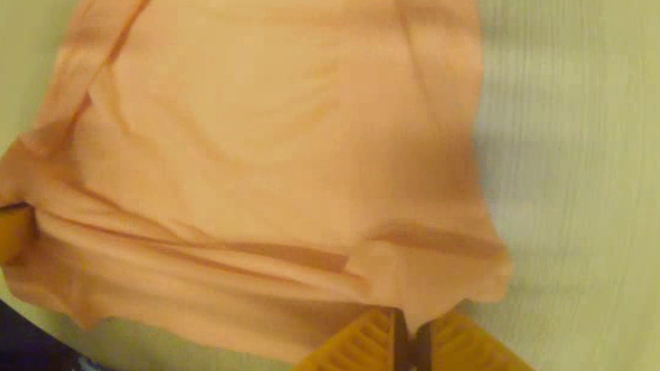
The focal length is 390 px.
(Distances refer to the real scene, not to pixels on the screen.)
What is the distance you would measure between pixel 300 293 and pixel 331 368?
82mm

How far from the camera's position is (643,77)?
0.14m

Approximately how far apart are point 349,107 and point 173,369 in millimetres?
238

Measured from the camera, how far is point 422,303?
0.490ft

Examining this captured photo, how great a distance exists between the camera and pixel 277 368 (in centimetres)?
20.4

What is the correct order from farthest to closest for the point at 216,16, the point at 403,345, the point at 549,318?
the point at 216,16
the point at 549,318
the point at 403,345

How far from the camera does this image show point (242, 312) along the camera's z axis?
7.76 inches

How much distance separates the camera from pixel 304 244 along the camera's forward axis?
18.6 centimetres

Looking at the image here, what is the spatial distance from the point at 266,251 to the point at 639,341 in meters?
0.21

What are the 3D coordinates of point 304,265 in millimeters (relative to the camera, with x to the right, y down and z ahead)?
(-13, 44, 184)

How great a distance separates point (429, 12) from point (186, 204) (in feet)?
0.56

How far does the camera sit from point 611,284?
0.499 feet

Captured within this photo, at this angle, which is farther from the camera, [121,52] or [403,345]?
[121,52]

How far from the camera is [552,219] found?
16.0 cm

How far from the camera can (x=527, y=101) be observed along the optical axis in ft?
0.53

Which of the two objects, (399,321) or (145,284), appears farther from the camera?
(145,284)

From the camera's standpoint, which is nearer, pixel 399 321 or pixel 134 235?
pixel 399 321

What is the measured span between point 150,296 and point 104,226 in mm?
56

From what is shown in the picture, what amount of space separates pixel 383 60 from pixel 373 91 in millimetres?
18

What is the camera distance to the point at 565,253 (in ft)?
0.52

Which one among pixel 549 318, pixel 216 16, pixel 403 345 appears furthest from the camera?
pixel 216 16

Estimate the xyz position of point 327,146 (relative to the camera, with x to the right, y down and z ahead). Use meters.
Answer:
(-0.001, -0.021, 0.180)

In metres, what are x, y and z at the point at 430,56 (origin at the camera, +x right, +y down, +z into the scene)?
(0.046, -0.069, 0.167)
